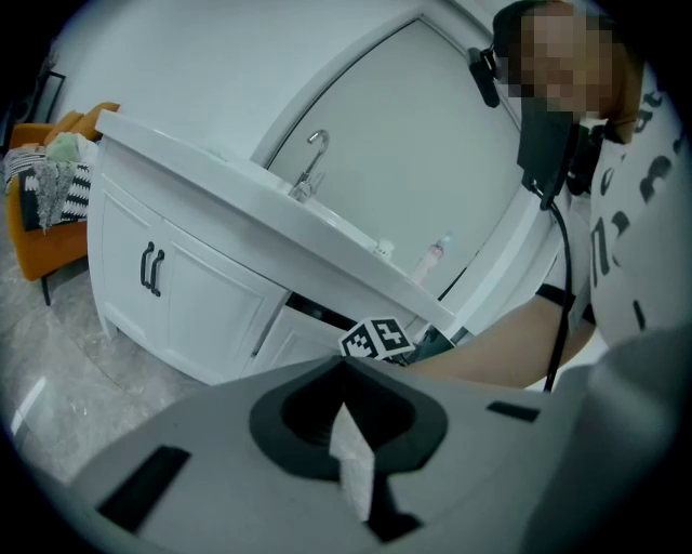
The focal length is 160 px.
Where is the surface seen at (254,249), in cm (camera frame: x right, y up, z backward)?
(-15.6, 4.9, -26.1)

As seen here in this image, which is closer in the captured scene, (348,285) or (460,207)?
(348,285)

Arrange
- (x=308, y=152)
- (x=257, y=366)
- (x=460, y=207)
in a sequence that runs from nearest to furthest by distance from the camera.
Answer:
(x=257, y=366) → (x=308, y=152) → (x=460, y=207)

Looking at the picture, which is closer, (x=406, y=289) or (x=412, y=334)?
(x=406, y=289)

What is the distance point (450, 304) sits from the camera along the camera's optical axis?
47.14 inches

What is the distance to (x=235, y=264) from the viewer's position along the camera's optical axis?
26.7 cm

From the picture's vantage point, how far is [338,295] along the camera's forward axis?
1.057 ft

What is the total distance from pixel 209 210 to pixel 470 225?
57.86 inches

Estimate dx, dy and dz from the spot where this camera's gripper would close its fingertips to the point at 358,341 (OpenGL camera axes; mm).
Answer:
(12, -38, -111)

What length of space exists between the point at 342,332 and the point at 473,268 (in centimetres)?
133.9

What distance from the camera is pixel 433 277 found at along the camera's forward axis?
3.876 feet

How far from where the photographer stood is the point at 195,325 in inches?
11.95

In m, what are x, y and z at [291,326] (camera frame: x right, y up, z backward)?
(-0.116, -0.108, -0.339)

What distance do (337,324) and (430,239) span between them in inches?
38.73

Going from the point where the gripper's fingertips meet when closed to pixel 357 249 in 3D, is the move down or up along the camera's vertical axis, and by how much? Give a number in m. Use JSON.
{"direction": "up", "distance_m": 0.097}

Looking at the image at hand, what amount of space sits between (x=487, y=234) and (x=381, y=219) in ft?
3.244

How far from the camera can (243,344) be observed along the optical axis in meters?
0.343

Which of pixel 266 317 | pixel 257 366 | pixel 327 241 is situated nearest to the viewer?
pixel 327 241

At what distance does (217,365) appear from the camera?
363 mm

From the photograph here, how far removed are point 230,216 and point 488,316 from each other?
231.7 cm

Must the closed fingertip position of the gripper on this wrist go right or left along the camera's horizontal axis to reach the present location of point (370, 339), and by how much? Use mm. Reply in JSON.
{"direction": "right", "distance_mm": 27}

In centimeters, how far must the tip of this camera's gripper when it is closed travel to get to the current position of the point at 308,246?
17.4

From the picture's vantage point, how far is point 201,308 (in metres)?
0.291

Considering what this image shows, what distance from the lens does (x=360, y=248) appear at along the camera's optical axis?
249 mm

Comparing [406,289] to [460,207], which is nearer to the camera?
[406,289]

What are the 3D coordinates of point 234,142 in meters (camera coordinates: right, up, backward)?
(-0.467, 0.573, -0.491)

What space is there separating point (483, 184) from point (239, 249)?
1.524m
